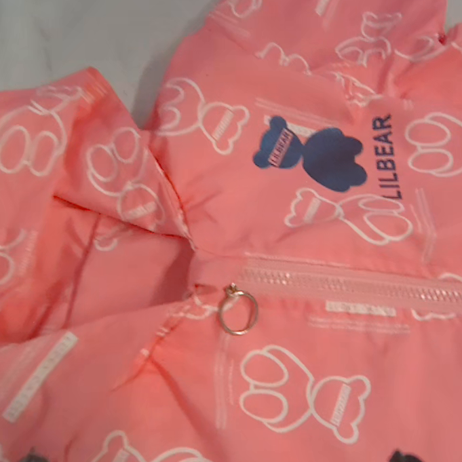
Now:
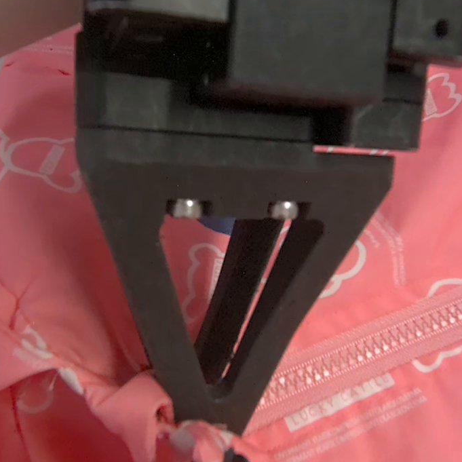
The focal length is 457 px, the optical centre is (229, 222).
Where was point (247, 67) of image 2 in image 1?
moved
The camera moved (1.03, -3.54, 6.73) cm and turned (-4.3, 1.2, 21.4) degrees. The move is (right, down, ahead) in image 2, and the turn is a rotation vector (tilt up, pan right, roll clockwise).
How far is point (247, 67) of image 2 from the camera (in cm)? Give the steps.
Match in image 1: it moved, so can't triangulate
Depth ≈ 7.4 cm
